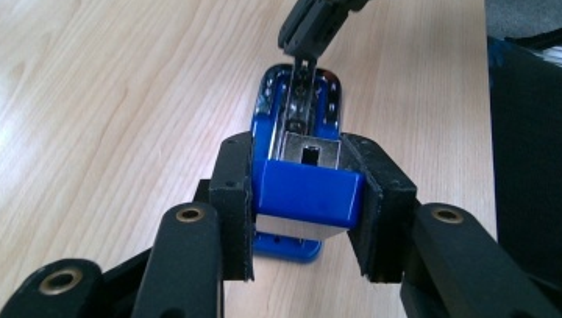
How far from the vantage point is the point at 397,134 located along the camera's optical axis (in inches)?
9.18

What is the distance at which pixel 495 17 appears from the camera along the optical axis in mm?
1347

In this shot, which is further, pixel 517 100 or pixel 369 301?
pixel 517 100

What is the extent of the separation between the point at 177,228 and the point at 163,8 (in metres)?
0.280

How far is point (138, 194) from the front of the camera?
20.4 centimetres

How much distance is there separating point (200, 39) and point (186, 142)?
10.0 cm

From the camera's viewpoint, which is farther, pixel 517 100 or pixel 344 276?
pixel 517 100

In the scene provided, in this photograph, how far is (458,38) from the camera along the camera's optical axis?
28.3cm

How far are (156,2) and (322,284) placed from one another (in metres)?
0.270

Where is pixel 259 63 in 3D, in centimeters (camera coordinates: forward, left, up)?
(26.1, 1.7, 7.4)

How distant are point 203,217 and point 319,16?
0.162 m

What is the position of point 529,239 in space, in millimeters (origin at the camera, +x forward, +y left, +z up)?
(282, -200, -65)

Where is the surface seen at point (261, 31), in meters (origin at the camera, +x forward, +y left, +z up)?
(0.279, 0.017, 0.105)

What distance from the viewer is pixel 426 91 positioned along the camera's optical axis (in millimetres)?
253

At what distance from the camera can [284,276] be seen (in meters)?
0.184

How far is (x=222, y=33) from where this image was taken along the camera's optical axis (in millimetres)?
277

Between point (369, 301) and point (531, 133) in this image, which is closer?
point (369, 301)

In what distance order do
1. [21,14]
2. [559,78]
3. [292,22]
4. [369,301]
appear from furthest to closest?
[559,78] > [21,14] > [292,22] > [369,301]

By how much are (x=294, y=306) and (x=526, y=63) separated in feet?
1.006

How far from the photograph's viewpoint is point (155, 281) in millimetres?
54

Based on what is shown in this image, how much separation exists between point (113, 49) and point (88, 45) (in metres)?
0.021

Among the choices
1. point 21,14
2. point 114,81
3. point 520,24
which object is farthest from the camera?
point 520,24

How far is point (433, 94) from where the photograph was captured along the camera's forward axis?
252mm
